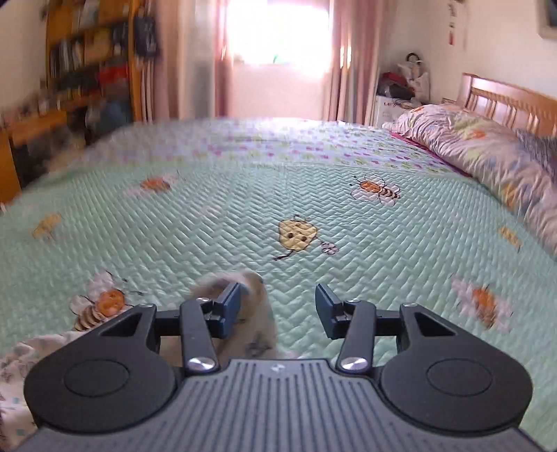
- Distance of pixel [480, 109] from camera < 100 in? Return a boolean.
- true
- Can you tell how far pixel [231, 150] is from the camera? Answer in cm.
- 95.8 cm.
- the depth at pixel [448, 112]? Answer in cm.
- Estimated at 106.7 cm.
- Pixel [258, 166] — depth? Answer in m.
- The depth is 0.787 m.
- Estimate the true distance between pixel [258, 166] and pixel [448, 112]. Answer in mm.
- They're about 1086 mm apart.
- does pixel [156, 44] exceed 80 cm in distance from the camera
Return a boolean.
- true
